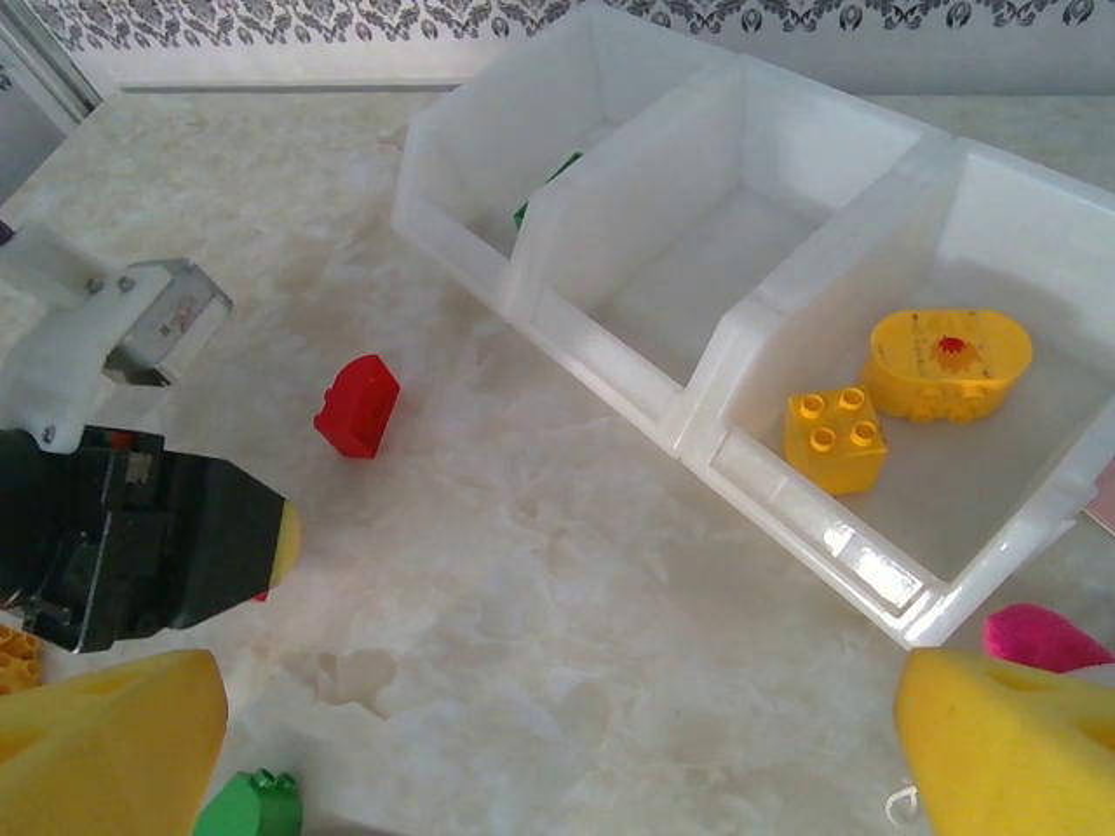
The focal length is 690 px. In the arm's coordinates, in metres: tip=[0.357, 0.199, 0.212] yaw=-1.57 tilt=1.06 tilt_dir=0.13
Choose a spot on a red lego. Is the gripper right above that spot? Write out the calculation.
Red lego: at (358, 406)
Where the gripper would land: (678, 811)
Offset right in the picture ≈ -0.142 m
Offset up in the picture ≈ 0.183 m
Picture right, in the arm's axes = (cos(yaw), sin(yaw)) = (cos(-1.57), sin(-1.57)) = (0.001, -1.000)
Picture up, in the arm's axes = (-sin(yaw), cos(yaw)) = (1.000, 0.001)
Move = offset right × picture right + offset up × picture up = -0.142 × (0.001, -1.000) + 0.183 × (1.000, 0.001) = (0.183, 0.142) m
New position = tip + move = (0.357, 0.199) + (0.183, 0.142) = (0.540, 0.341) m
Length of the move = √(0.183² + 0.142²) = 0.232 m
Lined up (within 0.02 m)? 0.232 ≥ 0.02, so no
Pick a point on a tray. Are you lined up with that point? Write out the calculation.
Tray: at (697, 410)
Where the gripper would land: (678, 811)
Offset right in the picture ≈ 0.026 m
Offset up in the picture ≈ 0.143 m
Picture right, in the arm's axes = (cos(yaw), sin(yaw)) = (cos(-1.57), sin(-1.57)) = (0.001, -1.000)
Picture up, in the arm's axes = (-sin(yaw), cos(yaw)) = (1.000, 0.001)
Move = offset right × picture right + offset up × picture up = 0.026 × (0.001, -1.000) + 0.143 × (1.000, 0.001) = (0.143, -0.026) m
New position = tip + move = (0.357, 0.199) + (0.143, -0.026) = (0.500, 0.173) m
Length of the move = √(0.143² + (-0.026)²) = 0.145 m
Lined up (within 0.02 m)? 0.145 ≥ 0.02, so no
